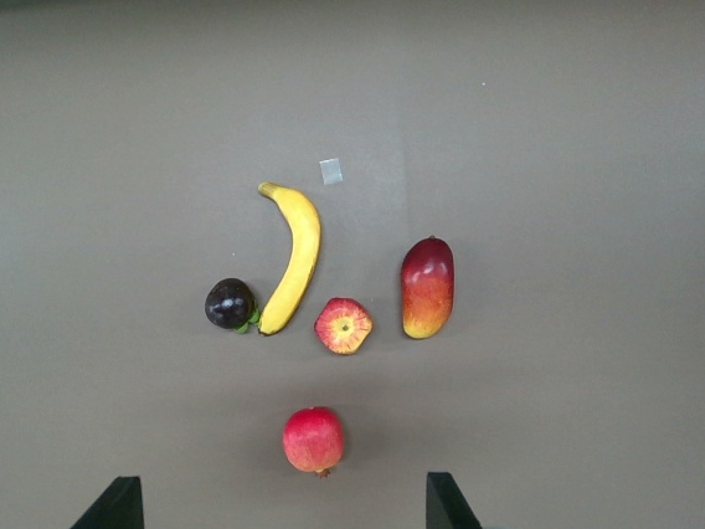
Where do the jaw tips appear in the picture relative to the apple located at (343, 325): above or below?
The jaw tips appear below the apple located at (343, 325) in the picture.
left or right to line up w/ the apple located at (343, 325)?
From what I can see, right.
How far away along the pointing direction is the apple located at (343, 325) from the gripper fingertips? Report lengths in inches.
Around 15.7 in forward.
